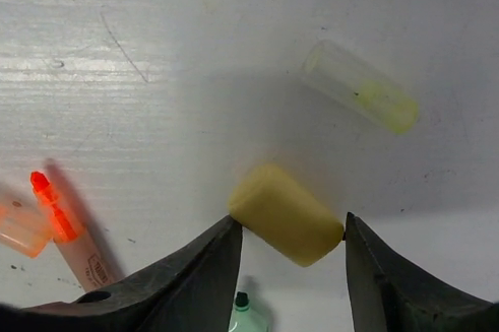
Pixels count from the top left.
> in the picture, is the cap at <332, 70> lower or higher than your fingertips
Higher.
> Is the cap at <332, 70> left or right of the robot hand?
Right.
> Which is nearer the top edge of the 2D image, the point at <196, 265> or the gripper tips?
The gripper tips.
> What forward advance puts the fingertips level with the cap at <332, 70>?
Around 0.024 metres.
